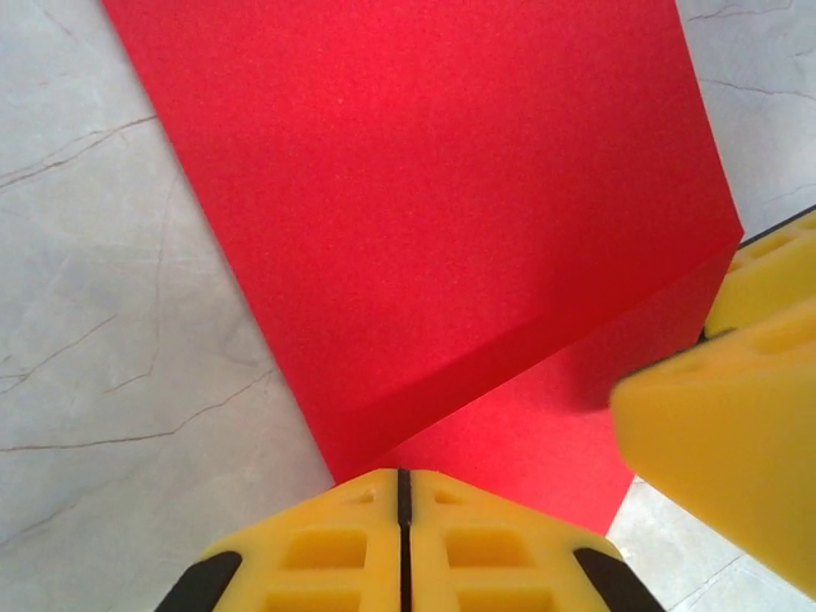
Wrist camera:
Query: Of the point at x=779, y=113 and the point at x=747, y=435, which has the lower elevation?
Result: The point at x=779, y=113 is lower.
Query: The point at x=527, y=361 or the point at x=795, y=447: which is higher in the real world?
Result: It's the point at x=795, y=447.
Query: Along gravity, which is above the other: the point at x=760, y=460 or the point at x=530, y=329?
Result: The point at x=760, y=460 is higher.
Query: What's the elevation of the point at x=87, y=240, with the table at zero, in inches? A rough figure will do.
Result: It's 0 inches up.
